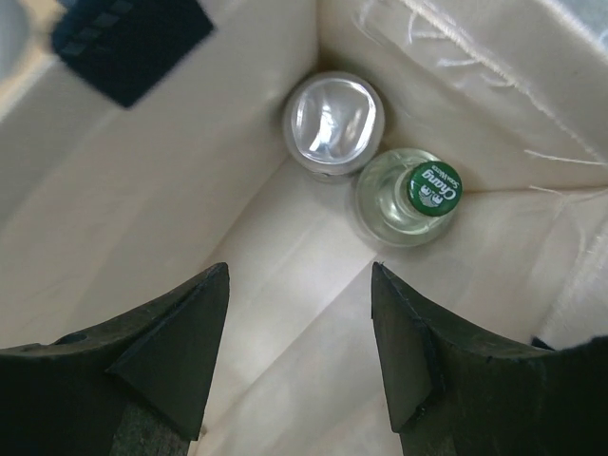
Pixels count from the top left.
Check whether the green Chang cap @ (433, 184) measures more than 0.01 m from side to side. Yes.
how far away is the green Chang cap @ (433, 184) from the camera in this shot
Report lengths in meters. 0.180 m.
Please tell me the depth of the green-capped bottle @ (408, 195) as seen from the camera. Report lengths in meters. 0.183 m.
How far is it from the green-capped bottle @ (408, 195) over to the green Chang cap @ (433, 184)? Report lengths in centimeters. 1.3 cm.
